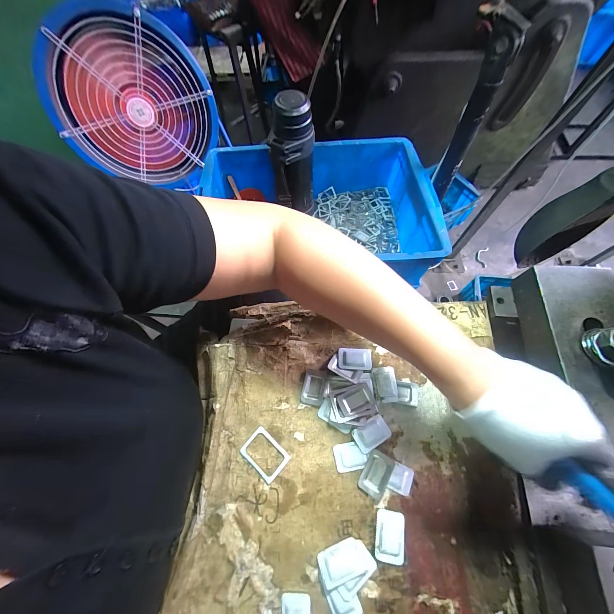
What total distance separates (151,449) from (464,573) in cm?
30.2

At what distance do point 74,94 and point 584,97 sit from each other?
4.264 feet

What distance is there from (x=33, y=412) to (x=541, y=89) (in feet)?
5.54

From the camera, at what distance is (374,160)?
0.67 meters

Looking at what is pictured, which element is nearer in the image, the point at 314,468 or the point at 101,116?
the point at 314,468

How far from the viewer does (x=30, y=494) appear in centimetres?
14.5

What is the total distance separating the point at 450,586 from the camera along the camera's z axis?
23.7 centimetres

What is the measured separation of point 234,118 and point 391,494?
2013 mm

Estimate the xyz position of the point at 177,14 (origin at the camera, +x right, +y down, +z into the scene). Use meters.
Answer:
(-0.803, -1.816, 1.626)

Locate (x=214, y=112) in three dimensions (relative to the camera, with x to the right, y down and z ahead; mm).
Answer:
(-317, -663, 893)

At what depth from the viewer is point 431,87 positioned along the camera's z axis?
3.370 ft

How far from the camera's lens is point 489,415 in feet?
0.59

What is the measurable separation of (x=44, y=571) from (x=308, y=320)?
0.28m

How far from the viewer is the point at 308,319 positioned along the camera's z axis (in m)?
0.34

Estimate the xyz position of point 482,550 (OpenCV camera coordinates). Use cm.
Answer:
(16.6, 23.1, 24.8)

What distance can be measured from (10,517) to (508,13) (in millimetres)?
765

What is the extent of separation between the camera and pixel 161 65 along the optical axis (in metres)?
0.72

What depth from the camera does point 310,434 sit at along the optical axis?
296 mm

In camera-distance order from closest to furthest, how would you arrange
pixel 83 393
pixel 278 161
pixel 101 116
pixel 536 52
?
pixel 83 393 < pixel 278 161 < pixel 101 116 < pixel 536 52

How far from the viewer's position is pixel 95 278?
0.504ft

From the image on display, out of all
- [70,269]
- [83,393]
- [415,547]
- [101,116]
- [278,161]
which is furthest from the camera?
[101,116]

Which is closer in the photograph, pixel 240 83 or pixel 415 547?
pixel 415 547

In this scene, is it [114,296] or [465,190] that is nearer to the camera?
[114,296]
